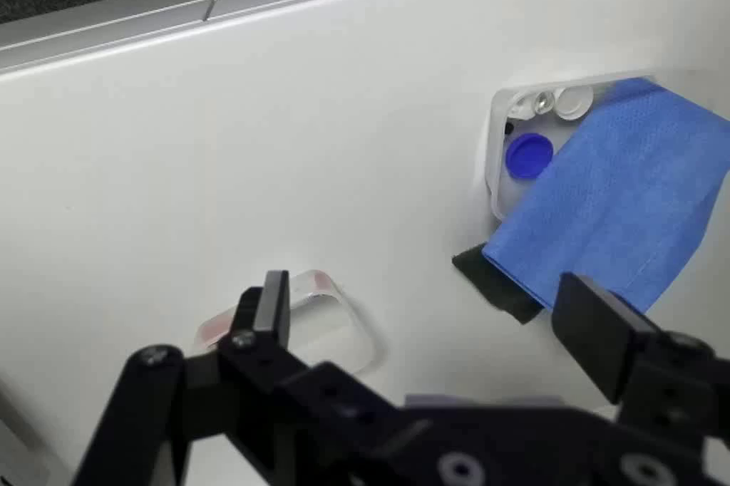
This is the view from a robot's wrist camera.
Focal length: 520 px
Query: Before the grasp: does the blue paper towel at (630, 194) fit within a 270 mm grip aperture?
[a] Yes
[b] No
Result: [a] Yes
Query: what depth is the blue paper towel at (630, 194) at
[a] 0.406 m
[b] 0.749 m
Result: [a] 0.406 m
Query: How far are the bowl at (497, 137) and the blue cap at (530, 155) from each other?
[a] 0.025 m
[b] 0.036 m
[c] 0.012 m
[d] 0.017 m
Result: [b] 0.036 m
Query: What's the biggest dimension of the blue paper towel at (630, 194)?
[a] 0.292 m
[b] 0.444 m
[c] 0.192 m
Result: [c] 0.192 m
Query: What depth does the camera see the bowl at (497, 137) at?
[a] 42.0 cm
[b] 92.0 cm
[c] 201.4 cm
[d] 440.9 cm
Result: [a] 42.0 cm
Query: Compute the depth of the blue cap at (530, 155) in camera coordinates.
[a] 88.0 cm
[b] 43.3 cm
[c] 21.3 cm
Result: [b] 43.3 cm
